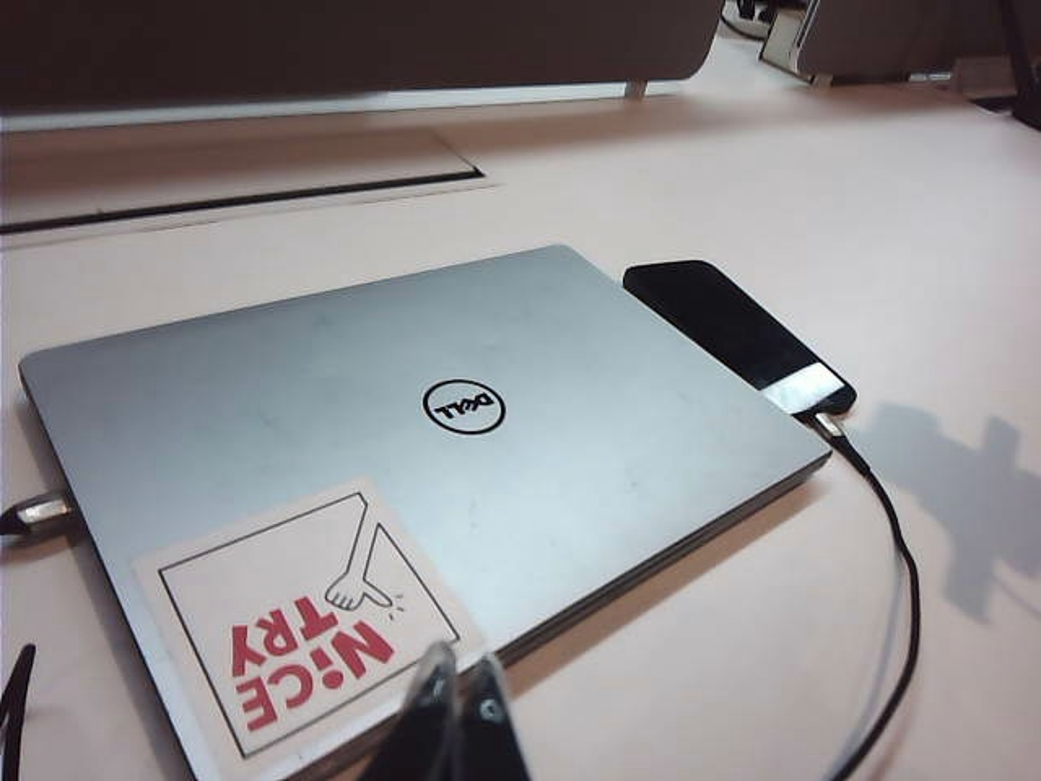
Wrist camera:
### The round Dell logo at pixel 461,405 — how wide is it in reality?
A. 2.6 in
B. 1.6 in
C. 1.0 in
B

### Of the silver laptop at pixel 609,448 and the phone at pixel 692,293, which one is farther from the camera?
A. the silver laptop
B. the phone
B

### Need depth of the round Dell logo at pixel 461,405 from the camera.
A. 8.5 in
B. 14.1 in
B

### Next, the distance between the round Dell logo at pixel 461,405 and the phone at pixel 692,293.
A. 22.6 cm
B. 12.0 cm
A

